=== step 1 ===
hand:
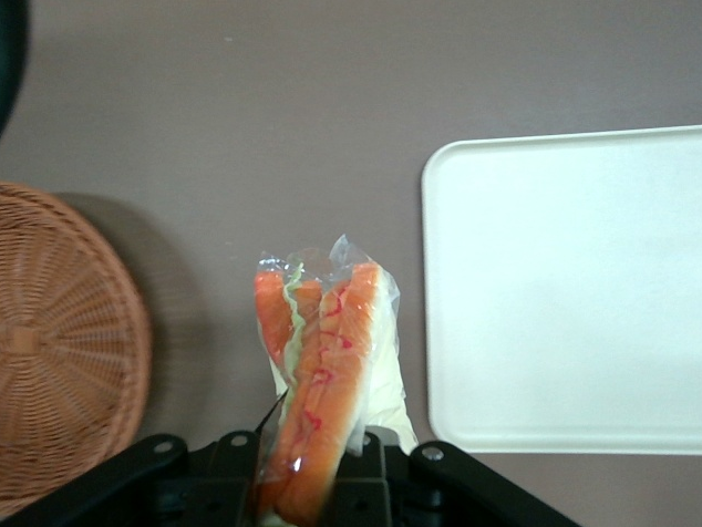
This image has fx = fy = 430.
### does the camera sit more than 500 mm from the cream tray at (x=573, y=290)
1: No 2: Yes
1

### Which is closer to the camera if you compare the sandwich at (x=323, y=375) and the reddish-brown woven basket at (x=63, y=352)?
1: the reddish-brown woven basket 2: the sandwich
2

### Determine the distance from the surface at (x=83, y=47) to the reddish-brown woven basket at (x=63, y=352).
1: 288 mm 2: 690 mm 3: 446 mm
1

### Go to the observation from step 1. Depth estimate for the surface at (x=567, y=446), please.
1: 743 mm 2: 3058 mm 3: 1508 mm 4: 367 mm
4

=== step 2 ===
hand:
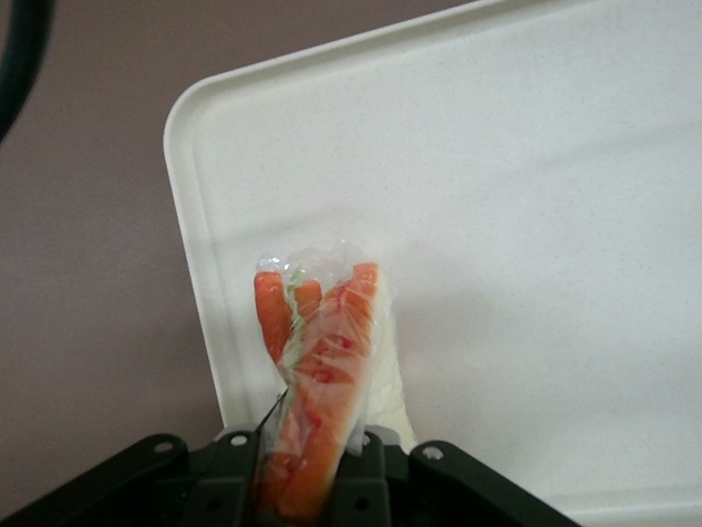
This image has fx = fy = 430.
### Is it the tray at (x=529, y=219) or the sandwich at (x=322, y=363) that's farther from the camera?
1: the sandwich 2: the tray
2

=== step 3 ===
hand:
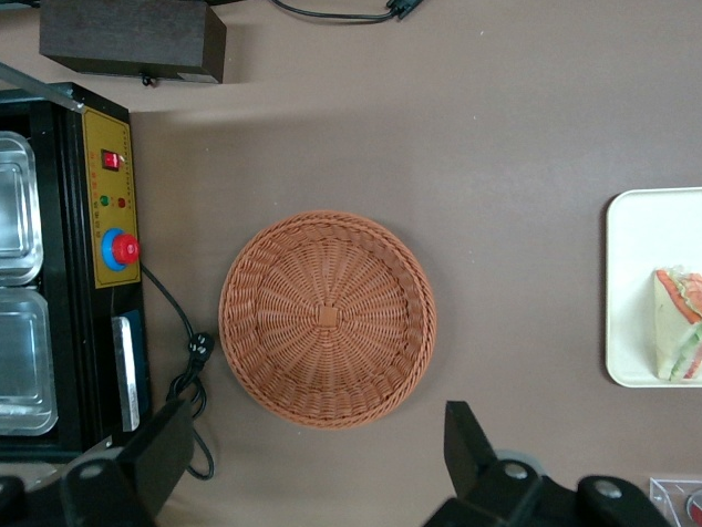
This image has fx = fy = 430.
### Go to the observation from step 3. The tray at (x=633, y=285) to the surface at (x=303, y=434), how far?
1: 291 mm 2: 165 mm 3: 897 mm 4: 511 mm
4

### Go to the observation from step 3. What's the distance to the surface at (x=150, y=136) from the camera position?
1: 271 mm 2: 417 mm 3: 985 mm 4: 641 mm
4

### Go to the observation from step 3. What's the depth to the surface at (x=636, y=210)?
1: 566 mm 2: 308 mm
1

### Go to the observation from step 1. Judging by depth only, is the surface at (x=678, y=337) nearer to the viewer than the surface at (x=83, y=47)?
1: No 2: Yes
2

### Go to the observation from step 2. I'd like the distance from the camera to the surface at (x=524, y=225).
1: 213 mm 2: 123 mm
1

